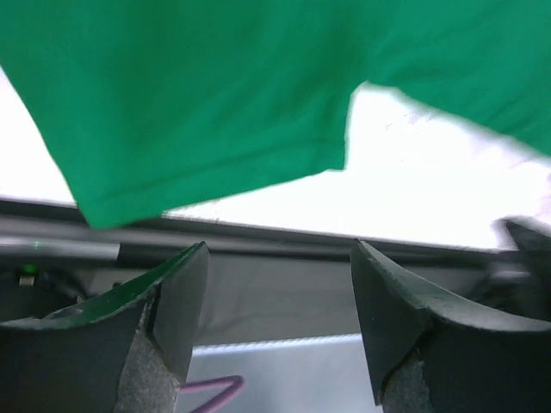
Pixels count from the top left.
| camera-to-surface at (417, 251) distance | 34.7 cm |
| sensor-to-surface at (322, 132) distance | 21.3 cm |
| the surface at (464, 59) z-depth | 21.6 cm |
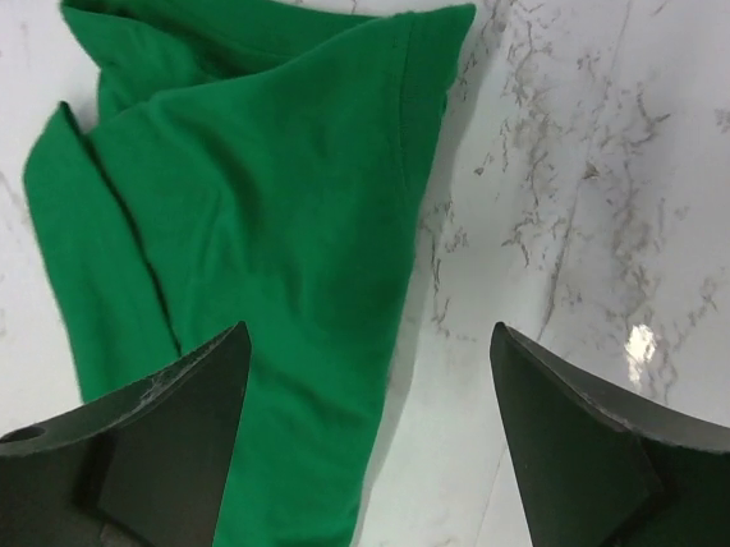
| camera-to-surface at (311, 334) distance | 19.0 cm |
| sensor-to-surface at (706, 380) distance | 16.0 cm |
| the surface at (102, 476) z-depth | 7.1 cm |
